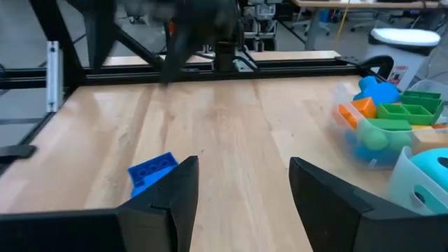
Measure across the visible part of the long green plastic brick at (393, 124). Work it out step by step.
Physical size ≈ 5.8 cm
Edges: (370, 123), (410, 126)
Size in the image = sqrt((410 - 370)^2 + (126 - 123)^2) = 40 px
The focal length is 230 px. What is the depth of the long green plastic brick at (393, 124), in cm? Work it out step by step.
Distance = focal length * physical size / size in the image = 230 * 5.8 / 40 = 33.4 cm
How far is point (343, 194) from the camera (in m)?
0.068
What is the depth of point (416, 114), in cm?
32.5
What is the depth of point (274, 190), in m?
0.309
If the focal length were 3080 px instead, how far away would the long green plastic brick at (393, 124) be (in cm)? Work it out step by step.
Distance = focal length * physical size / size in the image = 3080 * 5.8 / 40 = 446.6 cm
